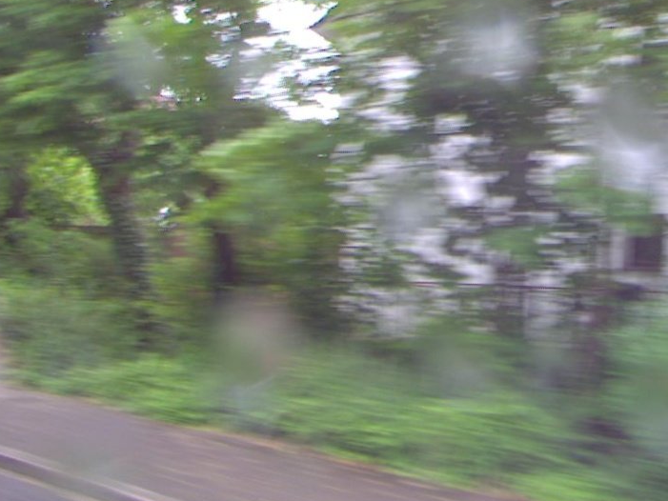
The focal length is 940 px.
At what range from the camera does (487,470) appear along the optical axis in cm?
768

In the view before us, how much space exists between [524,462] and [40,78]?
231 inches

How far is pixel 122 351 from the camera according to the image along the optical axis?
12.8 metres

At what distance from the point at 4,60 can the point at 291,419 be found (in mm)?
4549

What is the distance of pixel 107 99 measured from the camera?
1025cm

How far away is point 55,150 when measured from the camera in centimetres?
1100

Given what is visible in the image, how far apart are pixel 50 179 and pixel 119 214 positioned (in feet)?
18.2

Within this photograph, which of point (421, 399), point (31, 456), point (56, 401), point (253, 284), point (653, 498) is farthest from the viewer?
point (253, 284)

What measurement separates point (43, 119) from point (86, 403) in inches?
120

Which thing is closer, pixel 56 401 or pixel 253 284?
pixel 56 401

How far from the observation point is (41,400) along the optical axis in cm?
1160

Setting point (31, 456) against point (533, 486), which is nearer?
point (533, 486)

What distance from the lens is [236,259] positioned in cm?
1410

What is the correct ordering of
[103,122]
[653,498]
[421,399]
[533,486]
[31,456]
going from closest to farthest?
[653,498] → [533,486] → [31,456] → [421,399] → [103,122]

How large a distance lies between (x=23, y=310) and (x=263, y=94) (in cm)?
404

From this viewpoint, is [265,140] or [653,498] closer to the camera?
[653,498]

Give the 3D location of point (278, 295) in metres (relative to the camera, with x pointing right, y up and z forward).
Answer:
(-0.81, -0.71, 15.51)

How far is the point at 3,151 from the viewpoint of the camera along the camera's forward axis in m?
12.4

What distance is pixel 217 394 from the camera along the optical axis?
9971 mm

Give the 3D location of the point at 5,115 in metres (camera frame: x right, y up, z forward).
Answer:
(-3.24, 1.29, 10.94)

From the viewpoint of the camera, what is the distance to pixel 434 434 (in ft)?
26.6

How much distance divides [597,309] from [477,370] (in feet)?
5.57

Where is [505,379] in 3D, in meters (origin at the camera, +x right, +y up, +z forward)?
(1.65, -1.20, 9.01)
